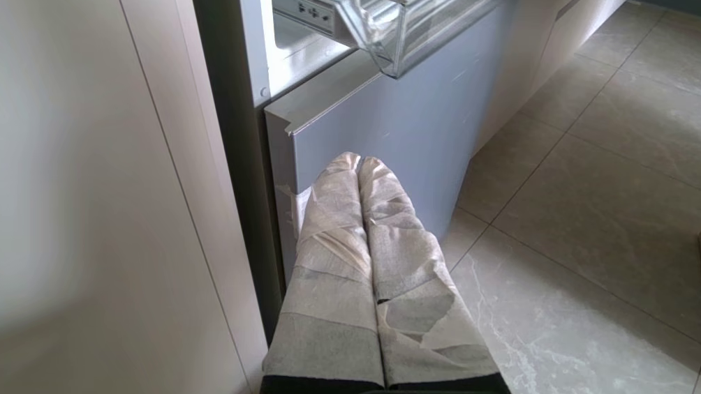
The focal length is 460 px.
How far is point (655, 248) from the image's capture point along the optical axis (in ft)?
4.728

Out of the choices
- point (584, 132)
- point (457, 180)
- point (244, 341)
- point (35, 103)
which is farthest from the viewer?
point (584, 132)

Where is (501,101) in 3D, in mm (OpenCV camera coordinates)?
(459, -294, 1441)

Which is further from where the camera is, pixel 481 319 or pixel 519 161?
pixel 519 161

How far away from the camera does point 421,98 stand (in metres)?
0.730

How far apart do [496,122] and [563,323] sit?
2.144ft

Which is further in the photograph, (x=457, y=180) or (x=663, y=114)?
(x=663, y=114)

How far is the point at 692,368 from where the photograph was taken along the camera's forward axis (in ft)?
3.916

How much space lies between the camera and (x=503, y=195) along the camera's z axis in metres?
1.554

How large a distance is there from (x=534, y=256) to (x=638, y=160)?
0.647m

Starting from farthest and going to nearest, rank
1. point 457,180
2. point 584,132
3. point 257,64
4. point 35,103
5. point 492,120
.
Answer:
point 584,132 > point 492,120 > point 457,180 > point 257,64 > point 35,103

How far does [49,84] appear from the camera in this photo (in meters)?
0.339

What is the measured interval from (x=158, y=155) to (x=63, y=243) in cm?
12.4

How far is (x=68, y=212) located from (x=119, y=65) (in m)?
0.147

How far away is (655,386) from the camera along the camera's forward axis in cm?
115.8

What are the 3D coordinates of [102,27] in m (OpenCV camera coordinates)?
(-0.198, -0.136, 0.351)

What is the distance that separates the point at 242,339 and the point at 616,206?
129.3cm

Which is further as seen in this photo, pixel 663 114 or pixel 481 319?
pixel 663 114

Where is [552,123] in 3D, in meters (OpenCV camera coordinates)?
(0.769, -0.284, 1.813)

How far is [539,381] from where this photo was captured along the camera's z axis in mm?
1148

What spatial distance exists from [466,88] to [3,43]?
74.9 cm

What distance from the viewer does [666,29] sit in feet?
7.584

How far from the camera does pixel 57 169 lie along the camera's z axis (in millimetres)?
380
